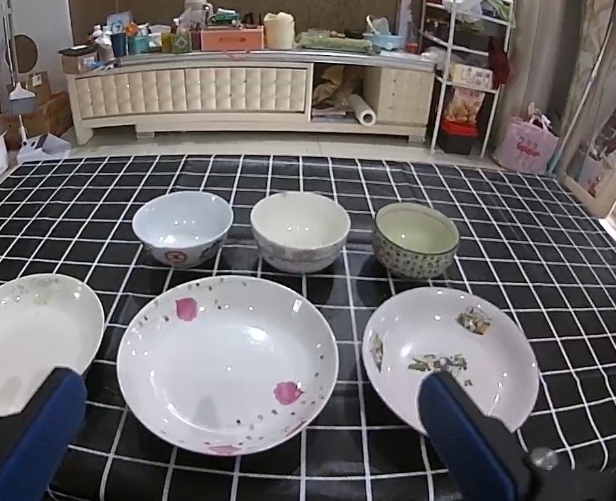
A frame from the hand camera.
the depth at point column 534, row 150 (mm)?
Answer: 1685 mm.
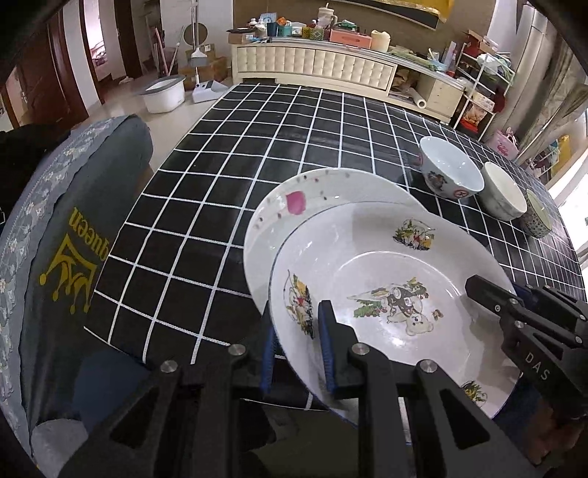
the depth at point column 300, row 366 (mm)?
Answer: 84 mm.
